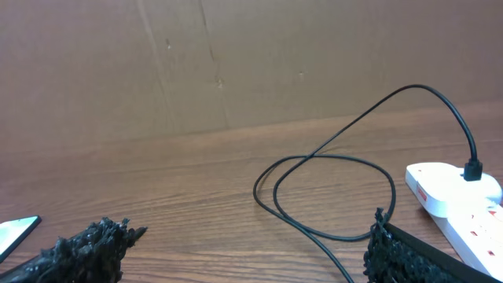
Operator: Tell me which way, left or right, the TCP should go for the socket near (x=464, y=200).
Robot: right
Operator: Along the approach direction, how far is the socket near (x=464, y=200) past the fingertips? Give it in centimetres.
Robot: 13.8
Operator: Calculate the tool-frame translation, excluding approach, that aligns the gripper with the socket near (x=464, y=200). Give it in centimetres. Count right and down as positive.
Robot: 21.7, 9.0
